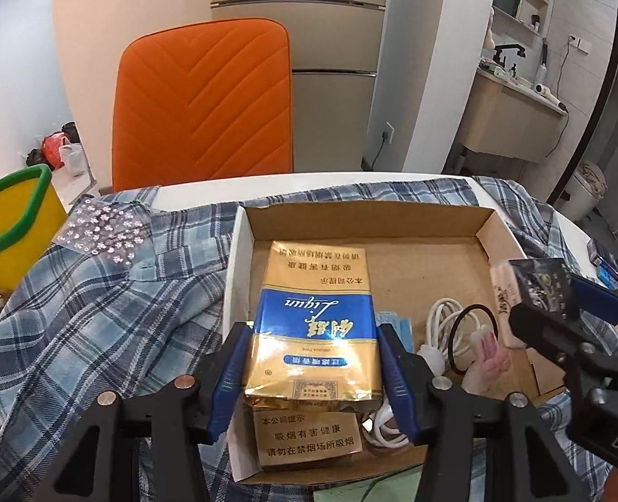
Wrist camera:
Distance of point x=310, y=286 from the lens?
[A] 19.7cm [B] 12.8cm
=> [B] 12.8cm
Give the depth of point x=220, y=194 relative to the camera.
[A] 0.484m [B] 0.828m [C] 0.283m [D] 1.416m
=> [C] 0.283m
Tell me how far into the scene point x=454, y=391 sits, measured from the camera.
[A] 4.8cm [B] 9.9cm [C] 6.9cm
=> [C] 6.9cm
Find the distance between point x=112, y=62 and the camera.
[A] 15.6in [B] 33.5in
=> [B] 33.5in
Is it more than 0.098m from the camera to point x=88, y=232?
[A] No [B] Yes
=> [B] Yes
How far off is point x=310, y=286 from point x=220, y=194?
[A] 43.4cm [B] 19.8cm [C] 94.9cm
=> [B] 19.8cm
